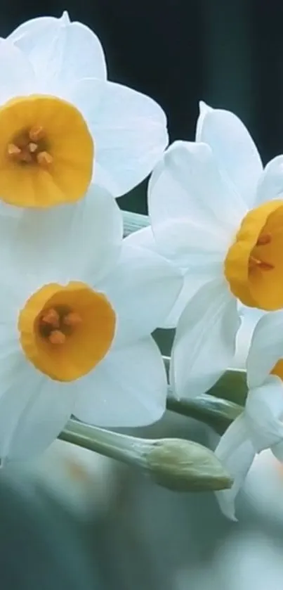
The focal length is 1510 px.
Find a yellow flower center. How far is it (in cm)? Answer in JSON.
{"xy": [66, 330], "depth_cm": 17.7}
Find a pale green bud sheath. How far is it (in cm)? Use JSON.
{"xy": [156, 458], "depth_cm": 18.2}
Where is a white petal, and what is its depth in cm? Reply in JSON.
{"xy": [203, 340], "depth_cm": 17.9}
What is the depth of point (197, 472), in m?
0.177
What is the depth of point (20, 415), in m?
0.172
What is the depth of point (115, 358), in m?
0.176
